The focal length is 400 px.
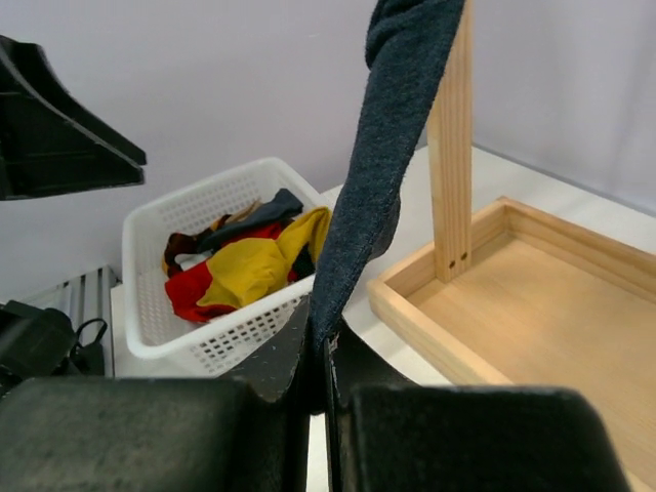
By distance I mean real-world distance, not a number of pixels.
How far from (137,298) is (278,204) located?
227 mm

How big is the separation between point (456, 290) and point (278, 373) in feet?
1.464

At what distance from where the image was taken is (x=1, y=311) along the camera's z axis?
0.397m

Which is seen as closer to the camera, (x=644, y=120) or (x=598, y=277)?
(x=598, y=277)

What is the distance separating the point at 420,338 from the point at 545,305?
154 mm

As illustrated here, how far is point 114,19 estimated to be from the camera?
568 mm

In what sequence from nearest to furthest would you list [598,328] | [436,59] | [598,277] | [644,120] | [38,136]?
[436,59] → [38,136] → [598,328] → [598,277] → [644,120]

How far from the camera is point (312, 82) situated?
2.407 ft

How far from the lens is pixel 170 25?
60.0 centimetres

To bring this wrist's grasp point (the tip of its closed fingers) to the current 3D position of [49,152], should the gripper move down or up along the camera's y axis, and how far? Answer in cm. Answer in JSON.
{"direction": "up", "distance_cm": 8.3}

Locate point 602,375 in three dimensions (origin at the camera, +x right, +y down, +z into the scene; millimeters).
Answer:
(257, 118, 372)

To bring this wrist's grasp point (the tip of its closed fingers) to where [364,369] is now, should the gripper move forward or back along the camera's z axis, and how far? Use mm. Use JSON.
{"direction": "back", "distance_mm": 65}

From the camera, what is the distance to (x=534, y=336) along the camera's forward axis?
0.420 metres

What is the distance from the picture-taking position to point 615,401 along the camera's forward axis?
35.2 cm

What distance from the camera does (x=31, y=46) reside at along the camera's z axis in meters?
0.316

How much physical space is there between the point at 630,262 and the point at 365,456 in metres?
0.504

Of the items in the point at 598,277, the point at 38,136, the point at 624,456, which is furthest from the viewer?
the point at 598,277

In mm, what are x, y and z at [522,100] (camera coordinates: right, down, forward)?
(326, -249, 667)

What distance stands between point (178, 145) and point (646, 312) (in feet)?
2.267

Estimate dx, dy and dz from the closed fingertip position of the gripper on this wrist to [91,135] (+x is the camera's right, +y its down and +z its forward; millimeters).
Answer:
(-154, -96, 117)

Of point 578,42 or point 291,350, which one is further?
point 578,42

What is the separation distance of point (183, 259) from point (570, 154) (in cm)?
63.0

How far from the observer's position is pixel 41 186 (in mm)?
261

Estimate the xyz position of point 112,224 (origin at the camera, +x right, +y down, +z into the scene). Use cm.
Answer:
(-37.8, -4.3, 70.0)

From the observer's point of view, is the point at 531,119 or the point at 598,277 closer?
the point at 598,277

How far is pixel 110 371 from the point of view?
1.680 ft

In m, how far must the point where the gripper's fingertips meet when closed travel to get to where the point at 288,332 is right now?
0.040
